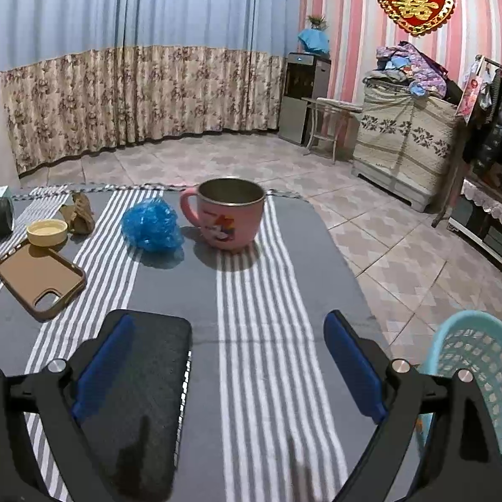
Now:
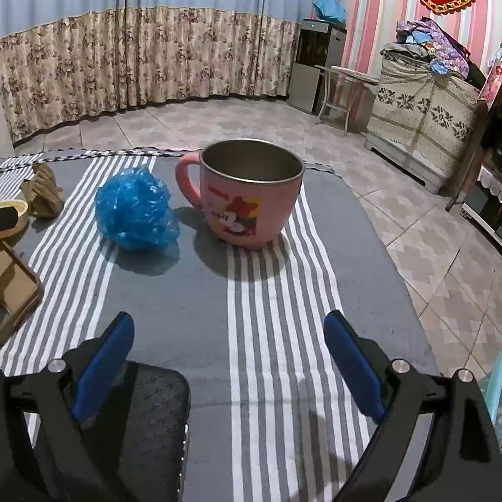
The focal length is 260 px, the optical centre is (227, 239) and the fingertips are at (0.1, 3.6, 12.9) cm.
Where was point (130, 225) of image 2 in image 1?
[152, 235]
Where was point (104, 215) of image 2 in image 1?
[133, 229]
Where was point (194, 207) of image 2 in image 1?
[194, 225]
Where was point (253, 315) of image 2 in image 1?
[234, 291]
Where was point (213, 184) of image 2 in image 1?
[206, 208]
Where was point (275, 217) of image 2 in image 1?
[247, 228]
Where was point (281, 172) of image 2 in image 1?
[251, 197]
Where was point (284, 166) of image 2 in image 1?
[253, 193]
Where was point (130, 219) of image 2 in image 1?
[151, 231]
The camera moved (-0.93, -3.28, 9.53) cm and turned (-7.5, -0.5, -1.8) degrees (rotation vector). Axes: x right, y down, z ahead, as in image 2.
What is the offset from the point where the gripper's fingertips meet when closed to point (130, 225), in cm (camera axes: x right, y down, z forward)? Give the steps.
Same point in image 1: (152, 235)
Lens distortion: small
Without the rotation = (152, 235) rotated by (7.5, 0.5, 1.8) degrees = (154, 198)
Disparity in y = 198 - 225 = -27 px
Pixels from centre = 198 - 239 = -41 px
Depth = (focal length * move down - pixels from centre * move ahead) / disparity = (260 * (-3.28) - (-41) * 9.53) / (-27) = (-852.8 - (-390.73)) / (-27) = -462.07 / (-27) = 17.1 cm
Right of the camera ~ -6.7 cm
Down from the camera ~ -1.0 cm
Offset = (right, down, depth) - fingertips = (-6.7, -1.0, 17.1) - (0.1, 3.6, 12.9) = (-6.8, -4.6, 4.2) cm
Is that point where the fingertips would close? no
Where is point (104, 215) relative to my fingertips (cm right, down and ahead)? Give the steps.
Same point in image 1: (133, 229)
Lens distortion: too large to triangulate
Depth by eye ~ 18.5 cm
Right of the camera ~ -9.5 cm
Down from the camera ~ -1.9 cm
Offset = (right, down, depth) - fingertips = (-9.5, -1.9, 18.5) - (0.1, 3.6, 12.9) = (-9.6, -5.5, 5.6) cm
Is that point where the fingertips would close? no
